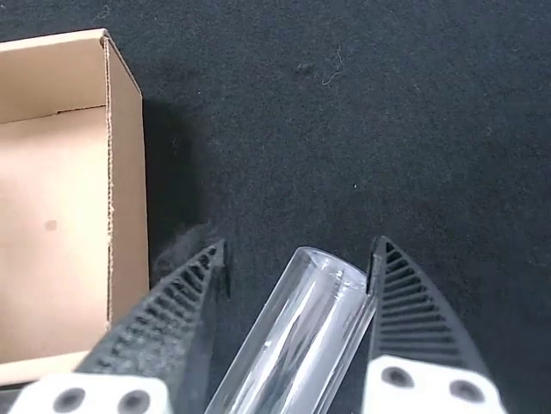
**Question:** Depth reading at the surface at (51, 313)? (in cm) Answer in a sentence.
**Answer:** I'd estimate 20 cm.

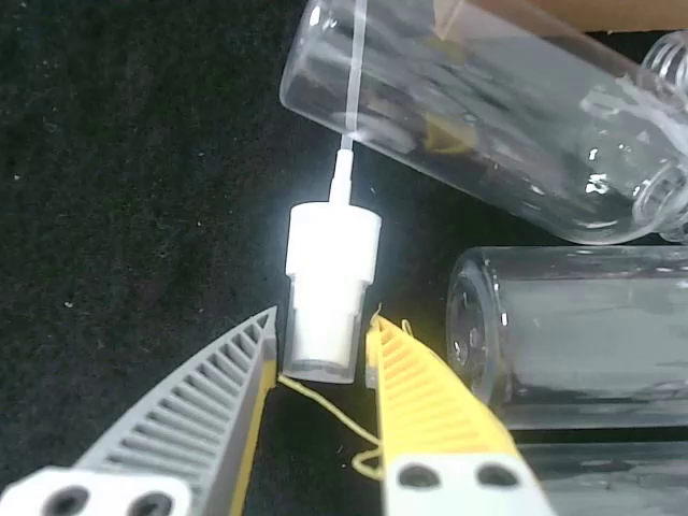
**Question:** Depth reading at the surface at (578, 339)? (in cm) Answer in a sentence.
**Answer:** I'd estimate 12 cm.

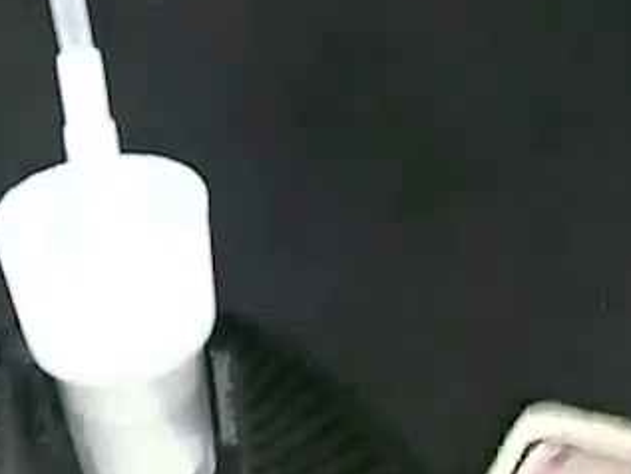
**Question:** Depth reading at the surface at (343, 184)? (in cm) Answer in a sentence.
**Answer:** I'd estimate 20 cm.

